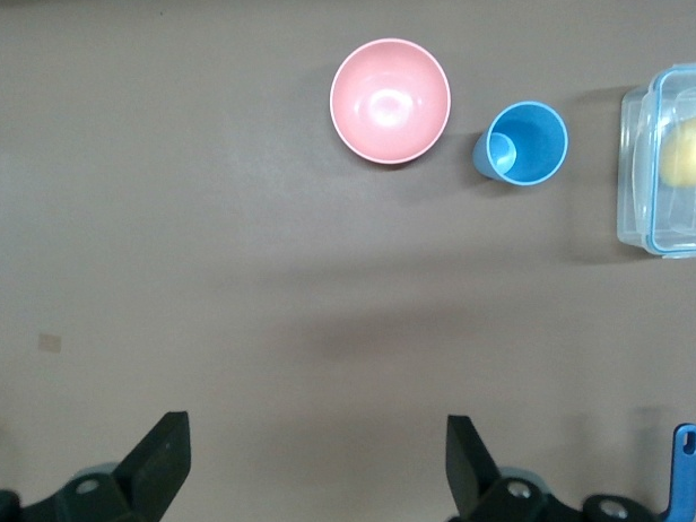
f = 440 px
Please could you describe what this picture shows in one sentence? A pink bowl, a blue cup and a clear plastic container with something pale yellow inside sit on a plain grey surface, with black gripper fingers at the bottom edge and part of a blue object in the lower right corner.
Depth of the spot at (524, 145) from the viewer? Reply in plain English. The spot at (524, 145) has a depth from the camera of 516 mm.
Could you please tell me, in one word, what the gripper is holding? Nothing
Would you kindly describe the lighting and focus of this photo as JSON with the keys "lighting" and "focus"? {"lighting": "soft indoor light with gentle shadows", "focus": "mostly sharp"}
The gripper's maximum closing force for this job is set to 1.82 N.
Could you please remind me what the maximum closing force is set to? The maximum closing force is set to 1.82 N.
